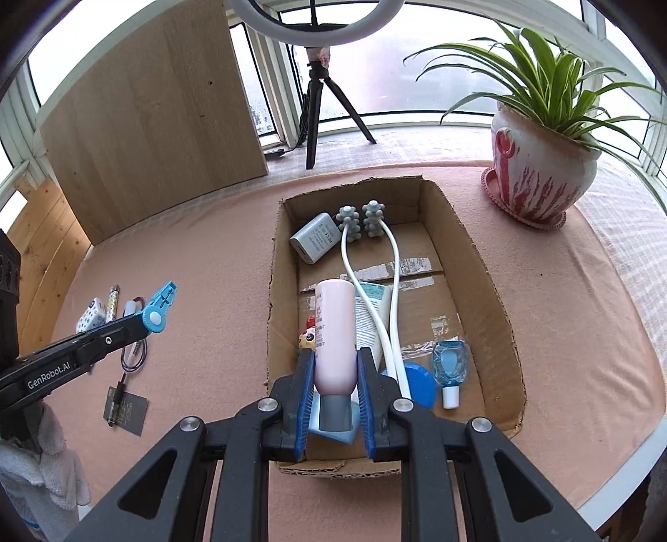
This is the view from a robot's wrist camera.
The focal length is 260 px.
The depth of the clip seen at 161,304 is 0.16 metres.
The distance between the lens and the lotion tube seen at 364,328 is 0.20 metres.
For the small blue bottle seen at 450,365 versus the white charger seen at 315,242, closer to the camera is the small blue bottle.
The straight-line distance between the clip seen at 161,304 and the small blue bottle seen at 450,365 is 0.23 metres.
Between the pink bottle seen at 334,334 and the lotion tube seen at 364,328, the distance is 0.09 metres.
